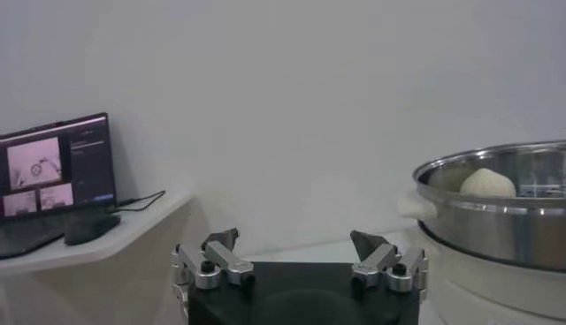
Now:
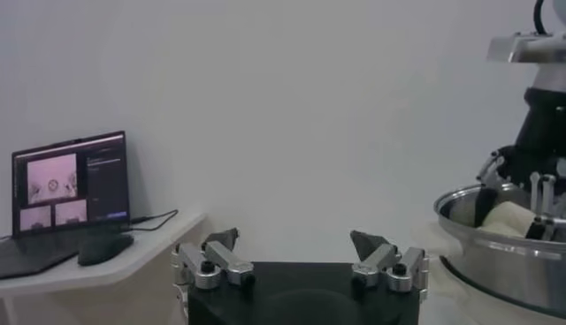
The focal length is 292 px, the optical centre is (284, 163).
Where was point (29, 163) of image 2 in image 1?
[9, 148]
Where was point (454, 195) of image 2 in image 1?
[432, 164]
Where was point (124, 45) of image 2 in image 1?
[101, 23]
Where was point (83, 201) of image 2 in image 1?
[68, 185]
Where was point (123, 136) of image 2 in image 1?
[105, 118]
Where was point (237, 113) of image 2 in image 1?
[221, 91]
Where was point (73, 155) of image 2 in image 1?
[55, 139]
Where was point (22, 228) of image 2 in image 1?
[7, 214]
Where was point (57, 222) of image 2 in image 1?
[43, 207]
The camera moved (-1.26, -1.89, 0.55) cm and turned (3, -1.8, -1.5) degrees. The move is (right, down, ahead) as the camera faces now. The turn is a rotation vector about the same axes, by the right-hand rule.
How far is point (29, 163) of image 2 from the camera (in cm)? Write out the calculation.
Match in image 1: (9, 148)
Lens distortion: small
With the camera's turn undone = (9, 148) rotated by (-3, 1.8, 1.5) degrees = (27, 157)
Shift in y = 157 - 163 = -6 px, too small to triangulate
Depth by eye ≈ 81.7 cm
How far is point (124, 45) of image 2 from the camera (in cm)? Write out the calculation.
Match in image 1: (101, 23)
Lens distortion: small
With the camera's turn undone = (101, 23) rotated by (-3, 1.8, 1.5) degrees = (121, 39)
Shift in y = 39 - 45 = -6 px, too small to triangulate
Depth by eye ≈ 78.8 cm
